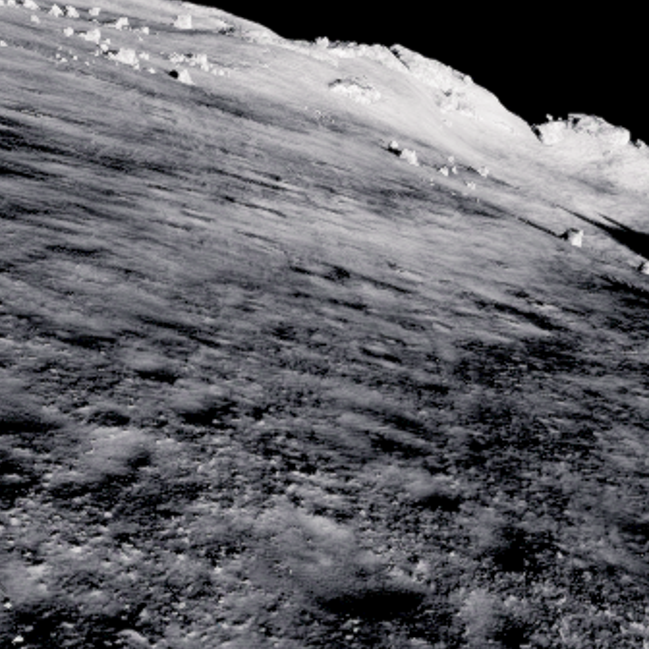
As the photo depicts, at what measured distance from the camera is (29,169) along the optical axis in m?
16.1

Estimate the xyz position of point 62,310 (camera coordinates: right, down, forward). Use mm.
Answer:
(-4016, -264, 9360)

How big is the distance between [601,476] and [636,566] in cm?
267

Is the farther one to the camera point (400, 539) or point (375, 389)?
point (375, 389)

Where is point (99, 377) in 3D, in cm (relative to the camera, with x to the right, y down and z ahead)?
(-290, 64, 799)

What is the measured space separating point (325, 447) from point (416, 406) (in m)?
3.00

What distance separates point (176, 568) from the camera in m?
5.59

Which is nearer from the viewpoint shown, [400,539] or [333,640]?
[333,640]

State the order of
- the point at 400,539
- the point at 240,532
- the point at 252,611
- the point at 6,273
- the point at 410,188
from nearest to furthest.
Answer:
the point at 252,611 → the point at 240,532 → the point at 400,539 → the point at 6,273 → the point at 410,188

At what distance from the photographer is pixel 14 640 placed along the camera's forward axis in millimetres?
4371

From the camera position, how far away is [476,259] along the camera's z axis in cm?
2849

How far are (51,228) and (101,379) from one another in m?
5.96

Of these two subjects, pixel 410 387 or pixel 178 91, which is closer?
pixel 410 387

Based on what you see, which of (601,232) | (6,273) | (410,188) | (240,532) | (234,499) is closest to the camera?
(240,532)

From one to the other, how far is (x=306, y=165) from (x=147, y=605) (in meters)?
32.2

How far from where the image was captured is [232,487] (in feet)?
22.9

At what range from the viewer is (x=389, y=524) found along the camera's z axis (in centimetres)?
752

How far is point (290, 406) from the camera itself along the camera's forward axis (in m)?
9.28

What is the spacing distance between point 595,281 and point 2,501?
33814 mm

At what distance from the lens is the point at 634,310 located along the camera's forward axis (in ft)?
96.4

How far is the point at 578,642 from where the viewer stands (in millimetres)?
6874

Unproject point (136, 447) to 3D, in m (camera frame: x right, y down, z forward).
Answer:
(-2.09, 1.31, 6.96)

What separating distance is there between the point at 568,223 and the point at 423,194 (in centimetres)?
3146
